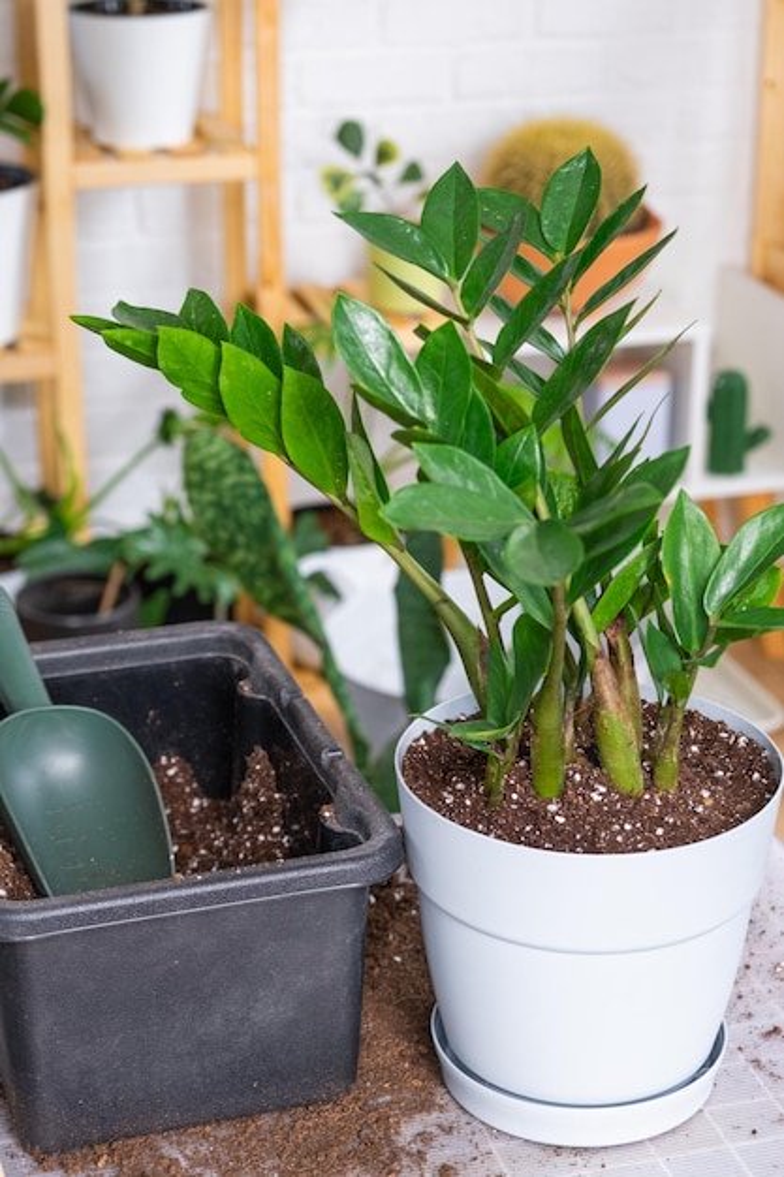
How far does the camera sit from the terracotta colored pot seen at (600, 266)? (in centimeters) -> roughly 250.8cm
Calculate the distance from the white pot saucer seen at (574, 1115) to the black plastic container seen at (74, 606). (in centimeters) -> roughly 119.9cm
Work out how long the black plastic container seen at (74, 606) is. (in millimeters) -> roughly 115mm
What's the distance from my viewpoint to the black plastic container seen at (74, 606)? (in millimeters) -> roughly 2529mm
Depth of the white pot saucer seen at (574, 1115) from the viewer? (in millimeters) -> roughly 1428mm
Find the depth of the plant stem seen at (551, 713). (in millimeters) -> roughly 1403mm
